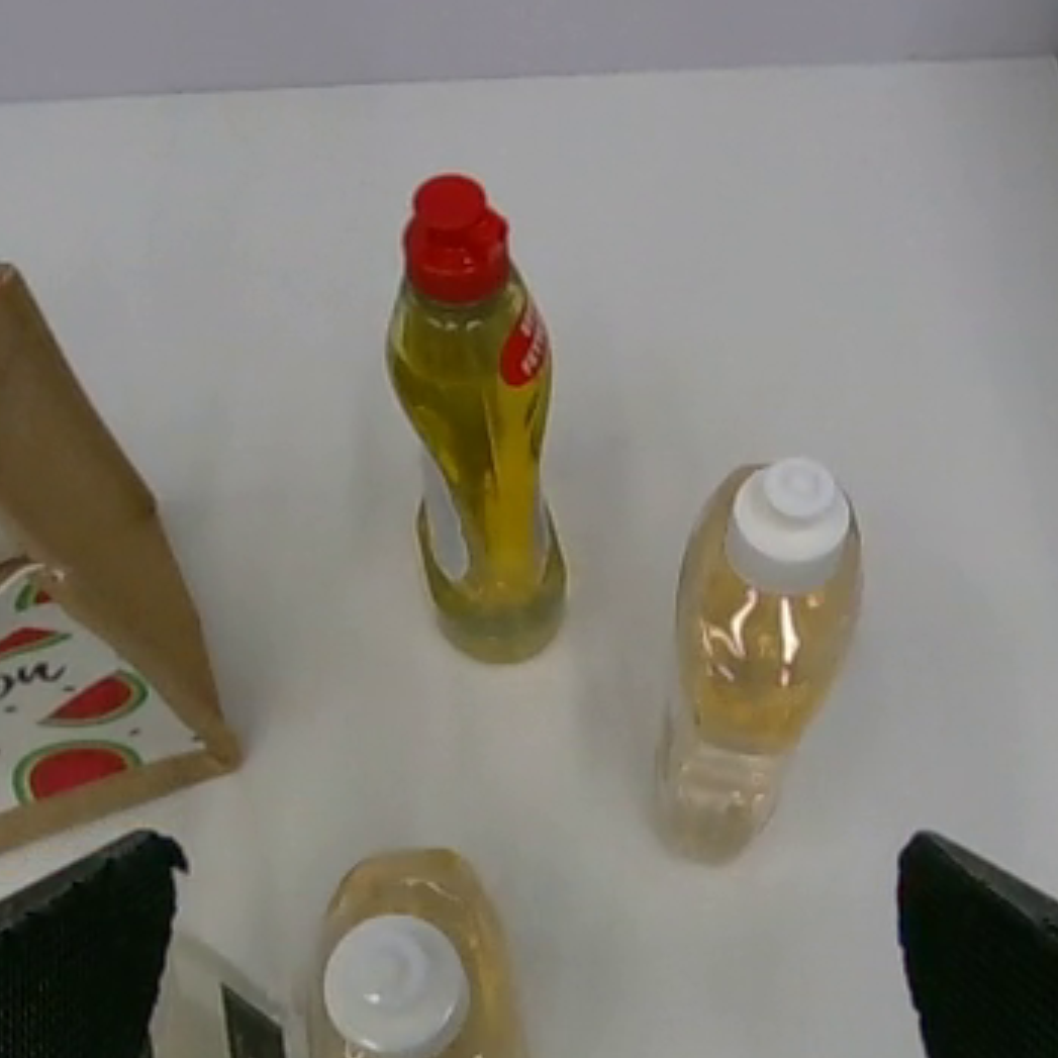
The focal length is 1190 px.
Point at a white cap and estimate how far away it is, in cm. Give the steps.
Location: (392, 980)
Edges: (331, 955), (461, 1020)
Apparent size = √((461 − 331)² + (1020 − 955)²) = 145 px
Real size ≈ 3.1 cm
Distance = focal length × real size / apparent size = 1190 × 3.1 / 145 = 25.4 cm
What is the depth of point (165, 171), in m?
0.614
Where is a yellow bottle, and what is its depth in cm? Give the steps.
Location: (468, 328)
Edges: (414, 424), (547, 414)
Apparent size = √((547 − 414)² + (424 − 414)²) = 133 px
Real size ≈ 4.2 cm
Distance = focal length × real size / apparent size = 1190 × 4.2 / 133 = 37.6 cm
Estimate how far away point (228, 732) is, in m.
0.457
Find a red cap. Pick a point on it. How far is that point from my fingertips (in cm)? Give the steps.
Where the fingertips would meet: at (527, 847), depth ≈ 14.9 cm
Red cap: at (453, 237), depth ≈ 32.3 cm
Ahead = object depth − fingertip depth = 32.3 − 14.9 = 17.4 cm
Right of the fingertips ≈ -2.5 cm
Down from the fingertips ≈ -14.3 cm
Straight-line distance = √(ahead² + right² + down²) = √(17.4² + (-2.5)² + (-14.3)²) = 22.7 cm
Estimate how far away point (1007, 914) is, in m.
0.114
